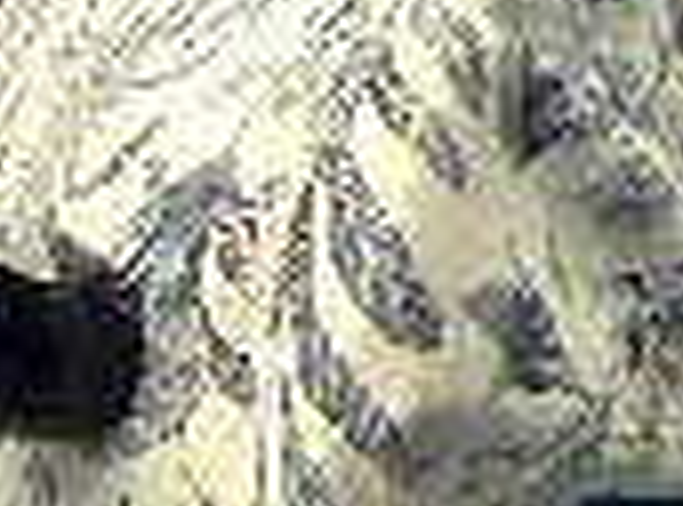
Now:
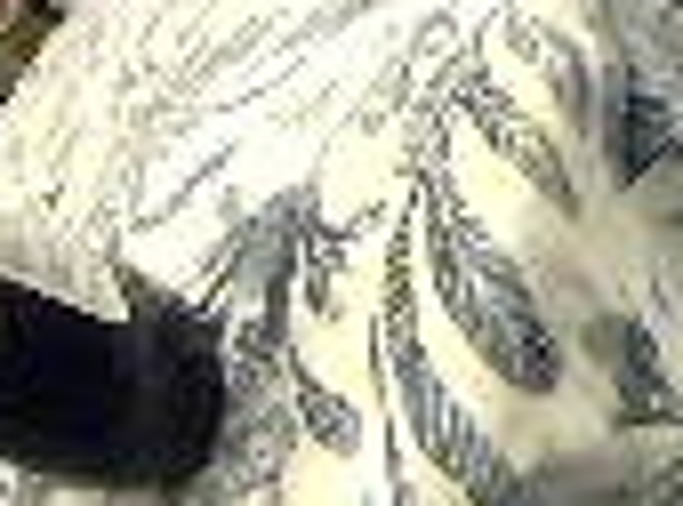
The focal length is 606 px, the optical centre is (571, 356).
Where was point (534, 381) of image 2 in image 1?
[412, 339]
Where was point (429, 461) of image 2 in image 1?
[316, 411]
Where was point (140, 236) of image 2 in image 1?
[74, 205]
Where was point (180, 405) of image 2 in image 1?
[105, 362]
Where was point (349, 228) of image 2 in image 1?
[260, 198]
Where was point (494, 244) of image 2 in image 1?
[382, 214]
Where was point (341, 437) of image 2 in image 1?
[242, 389]
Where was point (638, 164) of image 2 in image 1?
[535, 144]
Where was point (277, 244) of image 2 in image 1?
[196, 212]
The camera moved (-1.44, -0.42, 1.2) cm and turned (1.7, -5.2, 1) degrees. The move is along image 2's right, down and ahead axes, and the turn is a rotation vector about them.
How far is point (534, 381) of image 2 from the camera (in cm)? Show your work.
Same point in image 1: (412, 339)
Lens distortion: small
Without the rotation = (412, 339) rotated by (-1.7, 5.2, -1) degrees = (470, 359)
Disparity in x = 470 − 534 = -64 px
Pixels from centre = 470 − 571 = -101 px
Depth = (focal length × move right − pixels from centre × move ahead) ÷ disparity = (606 × (-1.44) − (-101) × 1.2) ÷ (-64) = (-872.64 − (-121.2)) ÷ (-64) = -751.44 ÷ (-64) = 11.7 cm
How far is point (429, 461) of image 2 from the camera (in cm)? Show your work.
Same point in image 1: (316, 411)
Lens distortion: too large to triangulate
Depth by eye ≈ 10.7 cm
